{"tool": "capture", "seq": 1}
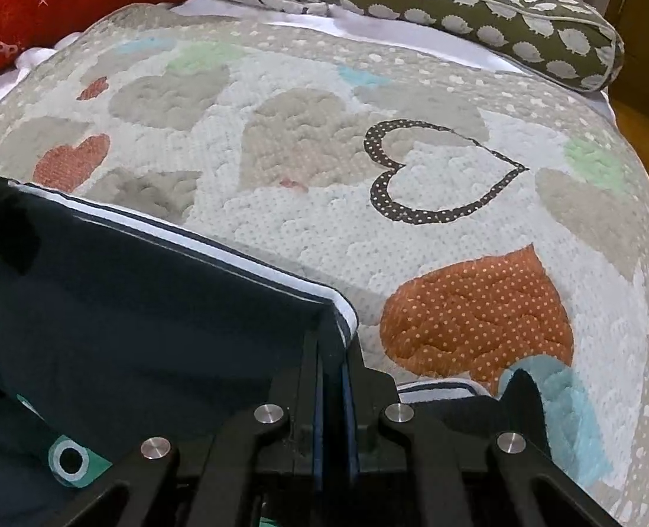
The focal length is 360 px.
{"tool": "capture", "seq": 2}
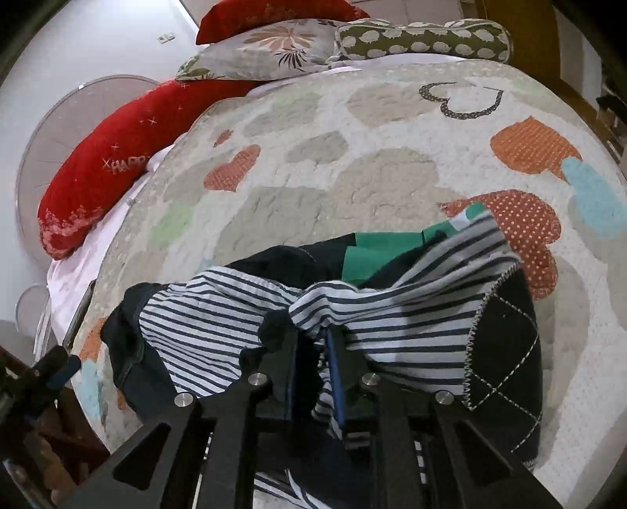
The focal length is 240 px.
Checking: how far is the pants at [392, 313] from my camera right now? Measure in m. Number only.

0.098

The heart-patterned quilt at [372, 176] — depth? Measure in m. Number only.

0.184

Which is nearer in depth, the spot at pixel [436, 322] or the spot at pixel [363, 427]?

spot at pixel [363, 427]

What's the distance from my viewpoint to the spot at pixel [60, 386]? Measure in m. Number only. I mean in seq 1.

0.139

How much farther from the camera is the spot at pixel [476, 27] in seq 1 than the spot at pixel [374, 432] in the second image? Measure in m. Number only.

0.311

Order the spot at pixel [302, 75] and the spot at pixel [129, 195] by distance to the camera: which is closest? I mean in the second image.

spot at pixel [302, 75]

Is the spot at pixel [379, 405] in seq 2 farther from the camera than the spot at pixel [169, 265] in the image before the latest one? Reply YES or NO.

NO

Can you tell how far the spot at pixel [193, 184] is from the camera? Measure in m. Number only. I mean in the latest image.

0.314

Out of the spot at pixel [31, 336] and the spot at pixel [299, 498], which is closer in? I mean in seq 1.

spot at pixel [299, 498]

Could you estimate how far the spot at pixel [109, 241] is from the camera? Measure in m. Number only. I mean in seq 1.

0.140

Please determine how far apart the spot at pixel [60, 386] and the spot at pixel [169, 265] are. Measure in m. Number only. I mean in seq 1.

0.094

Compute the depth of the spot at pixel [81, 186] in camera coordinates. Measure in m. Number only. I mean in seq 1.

0.250

